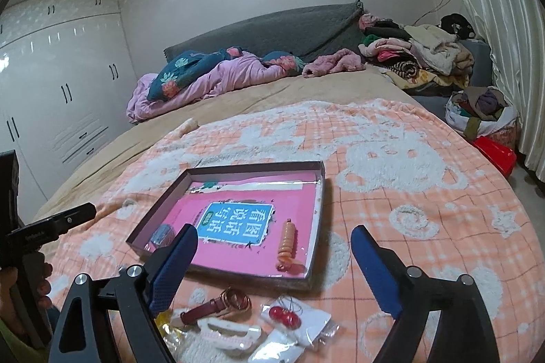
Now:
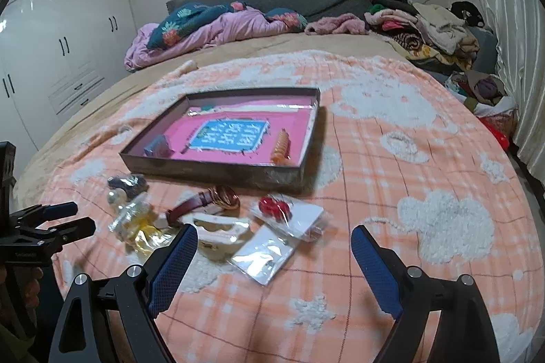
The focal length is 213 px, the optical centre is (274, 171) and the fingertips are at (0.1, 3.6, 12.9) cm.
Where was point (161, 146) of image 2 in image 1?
[167, 238]
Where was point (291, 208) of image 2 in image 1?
[300, 315]
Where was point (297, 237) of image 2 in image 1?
[306, 345]
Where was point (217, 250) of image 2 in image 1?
[233, 351]
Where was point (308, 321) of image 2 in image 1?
out of view
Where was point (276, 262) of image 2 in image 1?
[288, 361]
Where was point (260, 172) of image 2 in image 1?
[269, 281]
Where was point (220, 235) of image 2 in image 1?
[235, 341]
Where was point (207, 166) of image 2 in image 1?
[216, 271]
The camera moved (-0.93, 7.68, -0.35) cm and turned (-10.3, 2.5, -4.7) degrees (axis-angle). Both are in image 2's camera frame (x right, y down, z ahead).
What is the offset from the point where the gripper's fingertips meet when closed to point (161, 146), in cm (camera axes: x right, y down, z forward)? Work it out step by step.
Match in image 1: (167, 238)
Lens distortion: too large to triangulate
Depth ≈ 30.9 cm
Right of the camera ≈ -18.4 cm
Down from the camera ≈ -4.0 cm
From the fingertips = (right, down, depth) − fingertips = (-18.4, -4.0, 30.9) − (0.1, 3.6, 12.9) = (-18.5, -7.6, 18.0) cm
Between the fingers? no
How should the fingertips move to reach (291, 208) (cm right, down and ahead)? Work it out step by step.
Match in image 1: (300, 315)
Lens distortion: too large to triangulate
Depth ≈ 20.3 cm
Right of the camera ≈ 1.7 cm
Down from the camera ≈ 3.7 cm
From the fingertips = (right, down, depth) − fingertips = (1.7, 3.7, 20.3) − (0.1, 3.6, 12.9) = (1.6, 0.1, 7.4) cm
Between the fingers? no
